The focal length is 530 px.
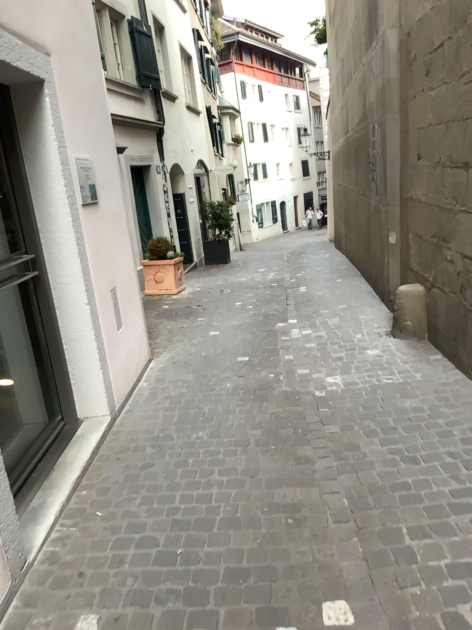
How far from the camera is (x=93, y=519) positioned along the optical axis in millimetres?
2453

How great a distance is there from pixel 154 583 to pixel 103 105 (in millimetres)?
3191

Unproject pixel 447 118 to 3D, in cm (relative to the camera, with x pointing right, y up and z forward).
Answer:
(151, 140, 378)

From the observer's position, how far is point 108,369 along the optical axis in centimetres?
349

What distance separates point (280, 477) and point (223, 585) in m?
0.78

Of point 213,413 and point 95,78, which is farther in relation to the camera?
point 95,78

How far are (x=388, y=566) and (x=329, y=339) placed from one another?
2.98 metres

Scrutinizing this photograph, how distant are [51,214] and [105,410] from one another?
1271 millimetres

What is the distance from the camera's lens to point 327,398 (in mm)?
3619

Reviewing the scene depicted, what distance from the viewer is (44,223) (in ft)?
10.2

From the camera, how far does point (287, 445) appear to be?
3.02 meters

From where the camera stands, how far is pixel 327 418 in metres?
3.31

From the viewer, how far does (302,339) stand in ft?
16.4

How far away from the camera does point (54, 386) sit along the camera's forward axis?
3.33 meters

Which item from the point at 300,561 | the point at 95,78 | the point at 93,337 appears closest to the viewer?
the point at 300,561

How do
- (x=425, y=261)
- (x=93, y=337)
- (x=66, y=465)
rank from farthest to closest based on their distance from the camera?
(x=425, y=261) → (x=93, y=337) → (x=66, y=465)

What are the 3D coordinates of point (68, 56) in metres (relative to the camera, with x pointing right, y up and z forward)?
(-1.12, 1.70, 3.51)

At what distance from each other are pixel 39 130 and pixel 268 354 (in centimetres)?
262

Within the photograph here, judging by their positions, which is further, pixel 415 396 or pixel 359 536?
pixel 415 396

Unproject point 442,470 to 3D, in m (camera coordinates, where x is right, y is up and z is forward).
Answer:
(1.00, -0.76, 2.57)

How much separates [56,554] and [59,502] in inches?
14.3

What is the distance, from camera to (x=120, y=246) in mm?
4156

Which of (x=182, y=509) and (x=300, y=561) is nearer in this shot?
(x=300, y=561)
